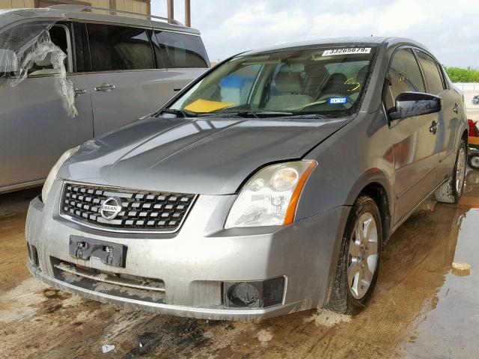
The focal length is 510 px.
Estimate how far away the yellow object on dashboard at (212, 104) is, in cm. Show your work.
Opposite edges: (186, 105), (233, 105)
True span ~ 32.2 cm
Span in the image = 233 - 186 = 47 px
Depth = focal length * true span / span in the image = 510 * 32.2 / 47 = 349.4 cm
